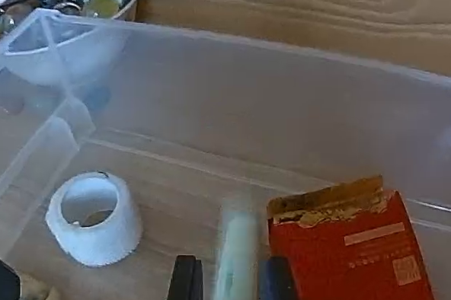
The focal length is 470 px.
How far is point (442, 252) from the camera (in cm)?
19.6
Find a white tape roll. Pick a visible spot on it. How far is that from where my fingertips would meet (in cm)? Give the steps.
Where the fingertips would meet: at (230, 285), depth: about 12.9 cm
White tape roll: at (92, 216), depth: about 20.4 cm
Ahead = object depth - fingertip depth = 20.4 - 12.9 = 7.5 cm
Right of the fingertips: about -6.1 cm
Down from the fingertips: about -0.9 cm
Distance = sqrt(ahead^2 + right^2 + down^2) = sqrt(7.5^2 + (-6.1)^2 + (-0.9)^2) = 9.7 cm
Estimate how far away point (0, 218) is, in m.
0.21
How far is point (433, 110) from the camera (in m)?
0.17
